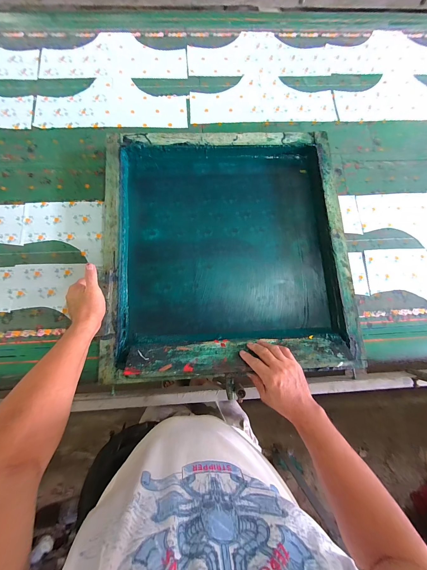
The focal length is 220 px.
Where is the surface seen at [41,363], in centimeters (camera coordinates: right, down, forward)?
(-29.3, 13.3, 37.9)

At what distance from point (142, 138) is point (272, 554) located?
828mm

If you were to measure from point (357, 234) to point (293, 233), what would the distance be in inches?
7.54

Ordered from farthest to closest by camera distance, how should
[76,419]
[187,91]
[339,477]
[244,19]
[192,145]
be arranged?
1. [76,419]
2. [244,19]
3. [187,91]
4. [192,145]
5. [339,477]

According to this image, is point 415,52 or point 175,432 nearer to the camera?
point 175,432

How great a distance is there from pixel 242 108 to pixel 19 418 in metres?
0.922

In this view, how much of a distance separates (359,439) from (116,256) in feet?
5.734

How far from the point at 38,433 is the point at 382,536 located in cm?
50.0

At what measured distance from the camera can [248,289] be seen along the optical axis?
602 mm

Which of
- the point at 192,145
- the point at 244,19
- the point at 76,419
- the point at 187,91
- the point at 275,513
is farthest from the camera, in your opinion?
the point at 76,419

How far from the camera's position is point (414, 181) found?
0.688m

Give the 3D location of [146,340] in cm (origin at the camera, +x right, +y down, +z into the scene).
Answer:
(-16.5, 13.5, 54.8)

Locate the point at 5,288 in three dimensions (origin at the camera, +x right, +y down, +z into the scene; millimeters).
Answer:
(-537, 7, 569)

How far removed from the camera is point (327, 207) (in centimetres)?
61.0

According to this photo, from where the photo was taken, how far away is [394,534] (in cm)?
31.4

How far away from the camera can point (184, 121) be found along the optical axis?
0.702 m

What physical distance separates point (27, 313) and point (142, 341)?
311 mm

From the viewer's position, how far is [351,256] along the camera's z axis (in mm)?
645

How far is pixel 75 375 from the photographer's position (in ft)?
1.295

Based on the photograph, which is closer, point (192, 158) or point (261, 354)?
point (261, 354)

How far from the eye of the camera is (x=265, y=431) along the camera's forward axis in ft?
4.542

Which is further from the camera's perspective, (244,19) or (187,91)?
(244,19)

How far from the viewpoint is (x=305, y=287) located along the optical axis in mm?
611
